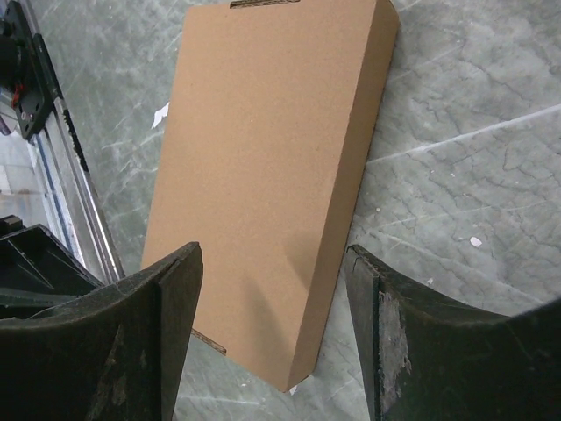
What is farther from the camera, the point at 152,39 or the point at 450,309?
the point at 152,39

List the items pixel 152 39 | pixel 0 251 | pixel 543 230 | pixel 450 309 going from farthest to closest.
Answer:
pixel 152 39, pixel 0 251, pixel 543 230, pixel 450 309

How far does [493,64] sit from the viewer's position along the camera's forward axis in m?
0.154

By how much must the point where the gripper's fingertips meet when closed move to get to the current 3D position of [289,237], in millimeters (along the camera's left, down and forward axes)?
(-4, -2, 24)

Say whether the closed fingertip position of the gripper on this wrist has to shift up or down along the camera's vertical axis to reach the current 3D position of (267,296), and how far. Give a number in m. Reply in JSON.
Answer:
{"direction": "down", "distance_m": 0.029}

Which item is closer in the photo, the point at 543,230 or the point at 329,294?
the point at 543,230

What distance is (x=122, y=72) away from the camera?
12.65 inches

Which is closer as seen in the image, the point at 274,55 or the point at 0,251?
the point at 274,55

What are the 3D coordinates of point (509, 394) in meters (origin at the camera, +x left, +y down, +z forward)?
(-0.029, 0.024, 0.045)

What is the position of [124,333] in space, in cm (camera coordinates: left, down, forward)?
(3.8, 2.9, 8.0)

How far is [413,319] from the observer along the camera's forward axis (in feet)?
0.225

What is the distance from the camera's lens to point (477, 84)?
157 millimetres

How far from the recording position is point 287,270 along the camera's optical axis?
0.174 meters

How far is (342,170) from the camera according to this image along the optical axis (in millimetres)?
164

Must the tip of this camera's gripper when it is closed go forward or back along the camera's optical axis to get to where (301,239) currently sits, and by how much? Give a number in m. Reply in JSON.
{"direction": "forward", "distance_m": 0.020}

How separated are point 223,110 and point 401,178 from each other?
107 millimetres

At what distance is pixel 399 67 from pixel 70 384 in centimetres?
18.4

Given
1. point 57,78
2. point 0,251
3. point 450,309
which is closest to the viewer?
point 450,309

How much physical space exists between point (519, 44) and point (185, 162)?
0.184m

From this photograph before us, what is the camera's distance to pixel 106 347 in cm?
7.1

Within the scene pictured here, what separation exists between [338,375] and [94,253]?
26.8 centimetres

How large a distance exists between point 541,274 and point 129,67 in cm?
34.3

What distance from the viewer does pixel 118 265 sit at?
314 millimetres

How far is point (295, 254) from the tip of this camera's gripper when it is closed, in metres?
0.024

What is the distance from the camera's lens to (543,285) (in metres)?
0.142

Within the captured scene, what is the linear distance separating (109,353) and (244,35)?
0.581 feet

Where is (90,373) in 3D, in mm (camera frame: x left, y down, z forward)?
(38, 32, 66)
